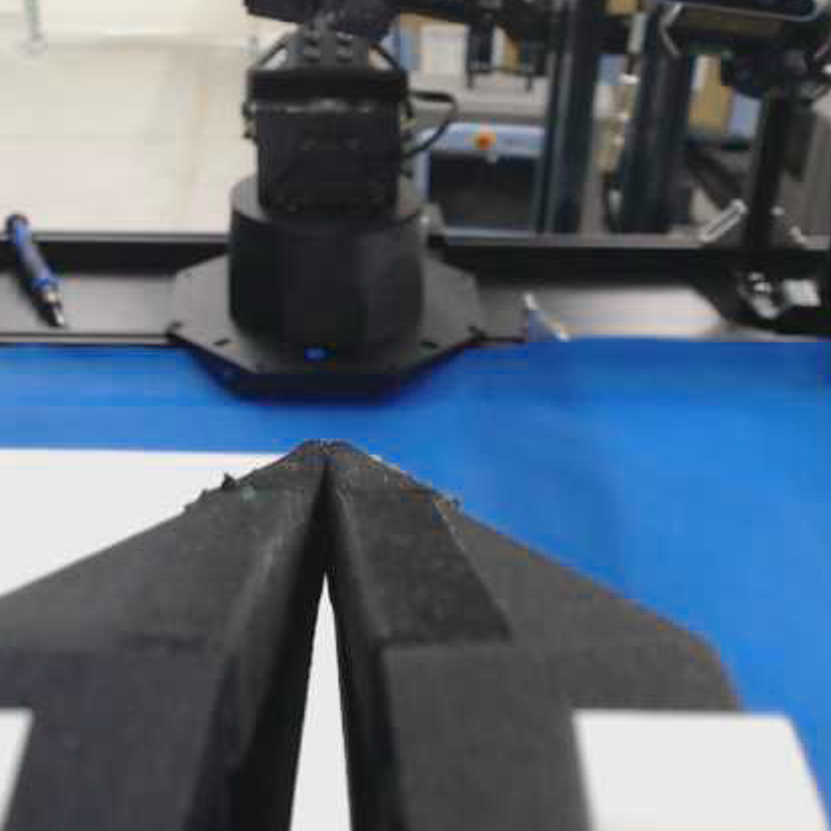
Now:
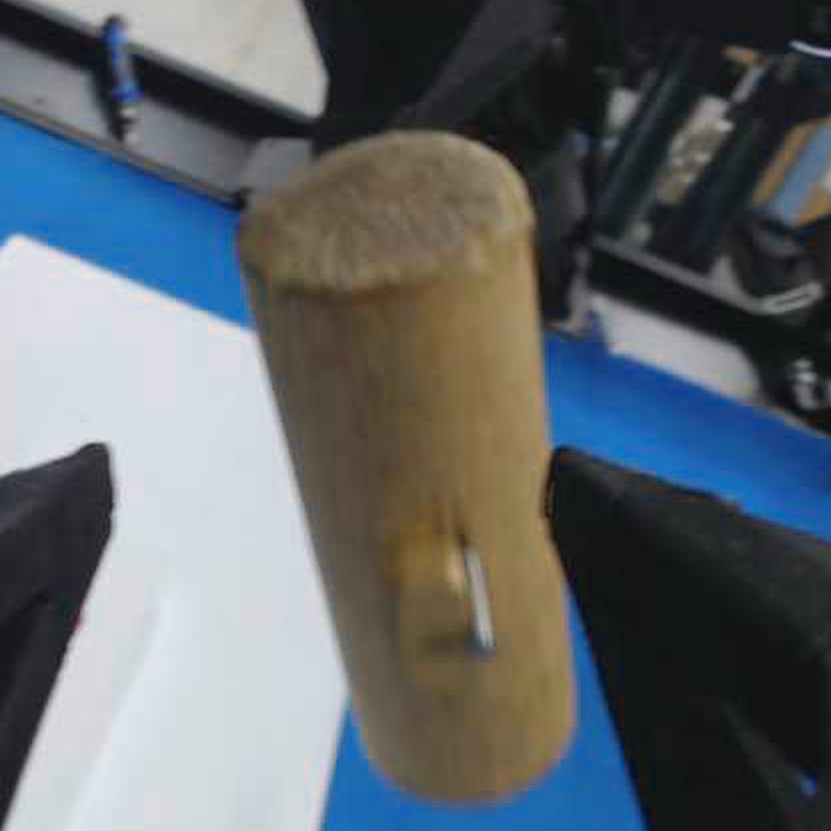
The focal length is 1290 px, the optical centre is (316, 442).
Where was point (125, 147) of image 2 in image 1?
[57, 330]
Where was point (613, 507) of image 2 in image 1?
on the gripper
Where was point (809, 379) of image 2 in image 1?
[764, 288]
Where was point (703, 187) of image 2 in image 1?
[642, 139]
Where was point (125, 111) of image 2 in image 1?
[47, 297]
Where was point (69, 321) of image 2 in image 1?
[44, 508]
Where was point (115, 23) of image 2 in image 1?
[16, 221]
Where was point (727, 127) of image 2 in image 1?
[634, 79]
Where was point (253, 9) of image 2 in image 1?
[180, 140]
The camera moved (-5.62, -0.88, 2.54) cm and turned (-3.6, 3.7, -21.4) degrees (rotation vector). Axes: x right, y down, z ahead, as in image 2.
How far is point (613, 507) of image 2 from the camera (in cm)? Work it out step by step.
Match in image 1: it moves with the camera, so can't triangulate
Depth by eye ≈ 13.8 cm
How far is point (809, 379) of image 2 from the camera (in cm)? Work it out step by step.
Match in image 1: (764, 288)
Lens distortion: small
With the camera's turn undone = (764, 288) rotated by (3.6, -3.7, 21.4) degrees = (716, 368)
Shift in x = 716 - 809 = -93 px
Pixels from centre = 716 - 316 = 400 px
Depth = (focal length · move right - pixels from centre · move ahead) / shift = (1290 · (-5.62) - 400 · 2.54) / (-93) = (-7249.8 - 1016) / (-93) = -8265.8 / (-93) = 88.9 cm
